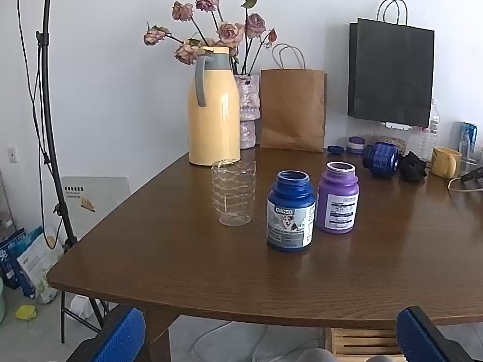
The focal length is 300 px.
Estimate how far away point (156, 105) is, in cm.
97.2
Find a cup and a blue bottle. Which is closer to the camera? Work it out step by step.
Cup: pixel (233, 193), depth ~ 43.0 cm
Blue bottle: pixel (290, 216), depth ~ 37.2 cm
Depths: 37.2 < 43.0
Answer: blue bottle
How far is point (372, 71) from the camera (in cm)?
76.9
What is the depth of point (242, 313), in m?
0.293
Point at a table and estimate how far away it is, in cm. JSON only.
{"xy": [367, 262], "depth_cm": 37.9}
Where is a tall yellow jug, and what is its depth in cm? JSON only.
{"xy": [213, 112], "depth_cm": 68.0}
